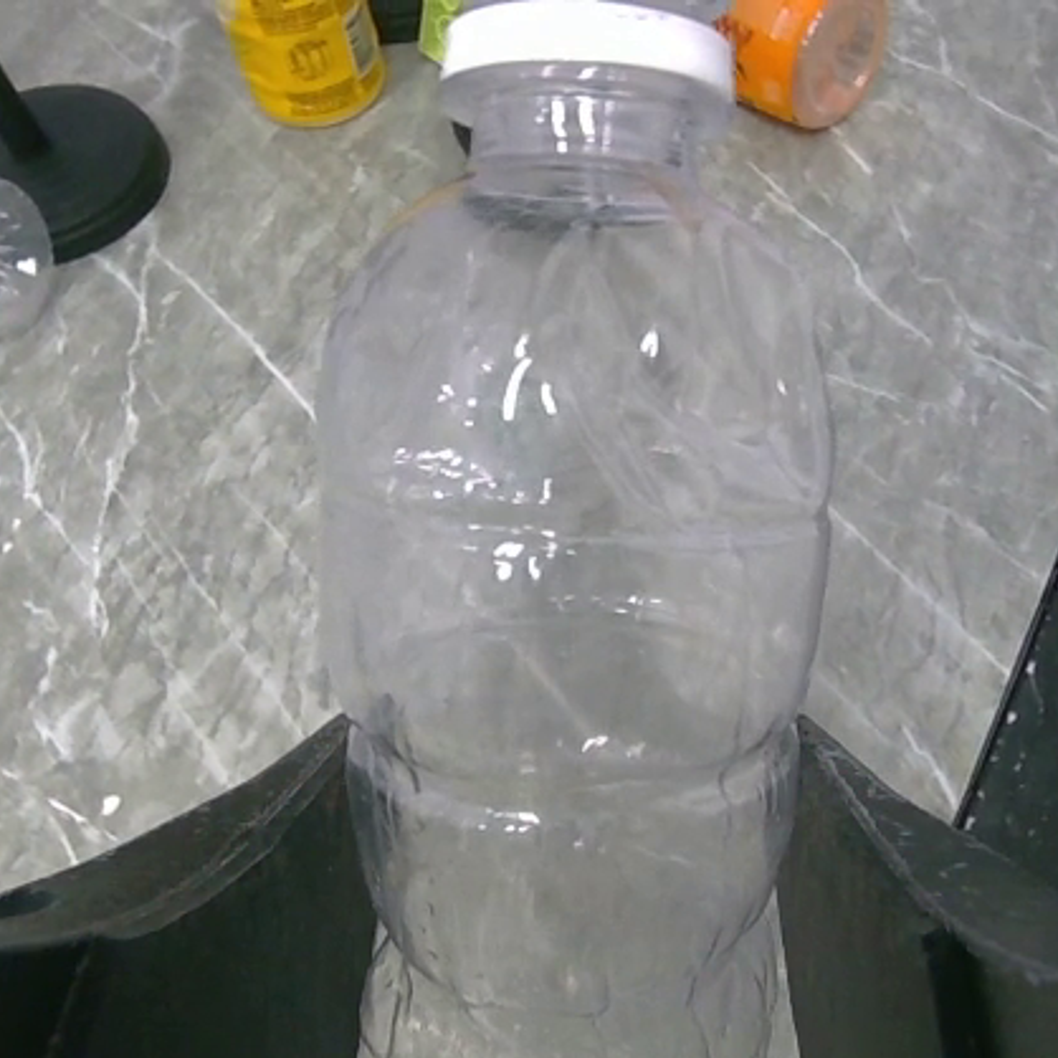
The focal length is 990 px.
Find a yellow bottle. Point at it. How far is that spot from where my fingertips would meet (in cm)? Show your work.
Where the fingertips would meet: pixel (592, 731), depth ≈ 14.9 cm
Yellow bottle: pixel (307, 51), depth ≈ 44.8 cm
Forward = object depth - fingertip depth = 44.8 - 14.9 = 29.9 cm
Right of the fingertips ≈ -14.2 cm
Down from the fingertips ≈ -27.4 cm
Distance = sqrt(forward^2 + right^2 + down^2) = sqrt(29.9^2 + (-14.2)^2 + (-27.4)^2) = 43.0 cm
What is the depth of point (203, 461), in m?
0.40
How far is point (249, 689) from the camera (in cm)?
35.3
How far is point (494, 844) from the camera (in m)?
0.10
